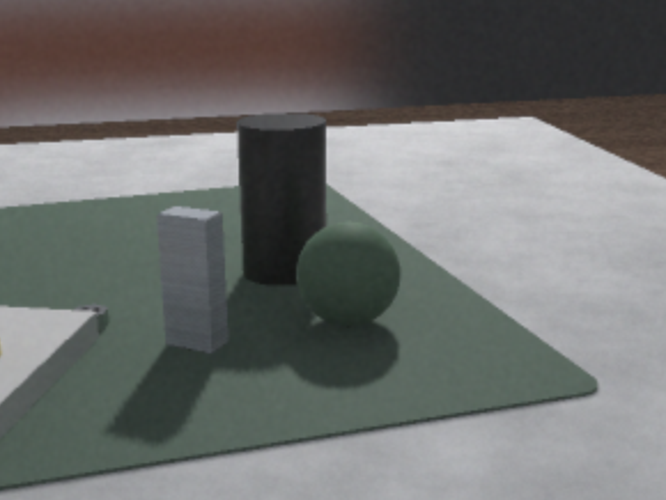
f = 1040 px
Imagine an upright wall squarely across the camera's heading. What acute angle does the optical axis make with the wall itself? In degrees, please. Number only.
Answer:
72
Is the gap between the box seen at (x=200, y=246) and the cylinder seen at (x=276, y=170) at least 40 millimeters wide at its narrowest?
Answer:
Yes.
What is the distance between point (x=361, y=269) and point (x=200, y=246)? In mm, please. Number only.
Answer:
76
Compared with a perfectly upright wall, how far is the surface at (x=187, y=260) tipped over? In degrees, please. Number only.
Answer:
0
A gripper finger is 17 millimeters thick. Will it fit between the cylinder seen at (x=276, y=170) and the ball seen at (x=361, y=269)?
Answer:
Yes.
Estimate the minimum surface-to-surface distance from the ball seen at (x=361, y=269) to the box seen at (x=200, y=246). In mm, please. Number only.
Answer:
38
